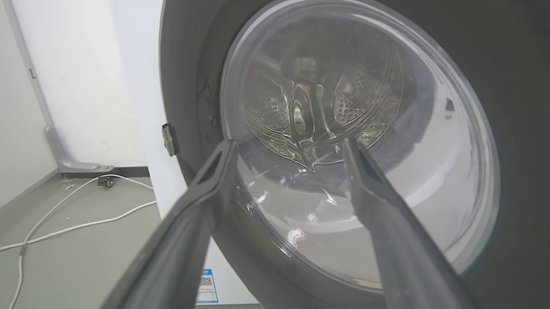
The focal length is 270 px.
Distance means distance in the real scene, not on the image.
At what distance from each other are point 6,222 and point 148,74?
99.1 cm

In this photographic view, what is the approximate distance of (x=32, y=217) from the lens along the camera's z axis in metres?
1.011

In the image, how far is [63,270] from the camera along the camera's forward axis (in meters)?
0.799

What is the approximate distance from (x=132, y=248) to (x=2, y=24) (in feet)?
2.786

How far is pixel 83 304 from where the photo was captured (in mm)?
706

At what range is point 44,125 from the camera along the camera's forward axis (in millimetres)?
1088

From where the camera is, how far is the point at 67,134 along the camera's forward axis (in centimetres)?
111.9

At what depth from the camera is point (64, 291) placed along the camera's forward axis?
2.432ft

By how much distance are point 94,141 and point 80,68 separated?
29.2 centimetres

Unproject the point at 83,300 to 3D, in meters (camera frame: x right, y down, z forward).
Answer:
(-0.473, 0.361, 0.714)

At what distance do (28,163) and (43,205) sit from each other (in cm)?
16.7

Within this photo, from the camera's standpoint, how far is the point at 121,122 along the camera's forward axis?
1.083m

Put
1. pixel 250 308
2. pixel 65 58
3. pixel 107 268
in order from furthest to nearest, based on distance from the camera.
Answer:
pixel 65 58 → pixel 107 268 → pixel 250 308

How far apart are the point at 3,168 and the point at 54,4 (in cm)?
57.8

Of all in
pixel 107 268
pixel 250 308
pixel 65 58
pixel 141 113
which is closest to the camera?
pixel 141 113

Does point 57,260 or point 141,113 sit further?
point 57,260

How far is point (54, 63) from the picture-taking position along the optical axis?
985mm

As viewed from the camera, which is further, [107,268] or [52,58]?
[52,58]

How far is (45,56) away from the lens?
973 mm

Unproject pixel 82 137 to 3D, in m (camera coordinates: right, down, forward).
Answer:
(-0.772, -0.070, 1.123)

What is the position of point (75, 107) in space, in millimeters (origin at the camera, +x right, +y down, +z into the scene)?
(-763, -180, 1062)

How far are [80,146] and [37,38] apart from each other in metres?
0.428

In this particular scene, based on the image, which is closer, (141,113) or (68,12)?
(141,113)
